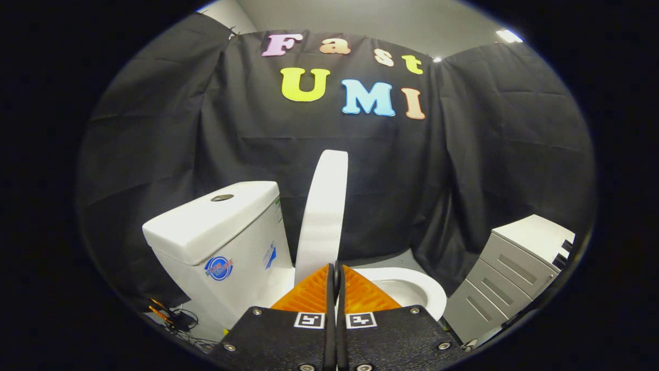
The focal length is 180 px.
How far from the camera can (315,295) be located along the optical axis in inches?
3.60

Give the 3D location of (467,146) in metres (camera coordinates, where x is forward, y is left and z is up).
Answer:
(0.928, -0.938, 0.322)

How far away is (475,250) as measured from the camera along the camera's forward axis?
30.97 inches

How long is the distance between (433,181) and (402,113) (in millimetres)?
618

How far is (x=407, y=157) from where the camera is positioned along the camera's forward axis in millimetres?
1133

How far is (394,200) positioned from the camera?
1.138 m

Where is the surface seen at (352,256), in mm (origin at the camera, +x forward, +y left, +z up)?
(1117, -153, -556)

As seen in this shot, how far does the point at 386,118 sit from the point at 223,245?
3.974ft

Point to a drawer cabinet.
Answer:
[514, 271]

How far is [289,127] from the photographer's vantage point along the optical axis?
0.987m

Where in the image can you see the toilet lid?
[323,211]

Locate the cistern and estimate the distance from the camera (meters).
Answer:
(220, 233), 0.183 meters

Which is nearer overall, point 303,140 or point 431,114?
point 303,140

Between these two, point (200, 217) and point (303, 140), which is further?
point (303, 140)

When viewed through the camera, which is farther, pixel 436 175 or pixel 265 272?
pixel 436 175

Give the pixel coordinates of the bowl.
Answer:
[416, 290]

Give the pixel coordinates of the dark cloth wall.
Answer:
(165,151)

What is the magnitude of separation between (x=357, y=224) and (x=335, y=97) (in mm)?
959

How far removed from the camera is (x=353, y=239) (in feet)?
3.616

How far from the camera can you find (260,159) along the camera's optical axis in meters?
0.960

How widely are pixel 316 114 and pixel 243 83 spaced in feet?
1.845

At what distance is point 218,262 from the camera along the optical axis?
166 millimetres
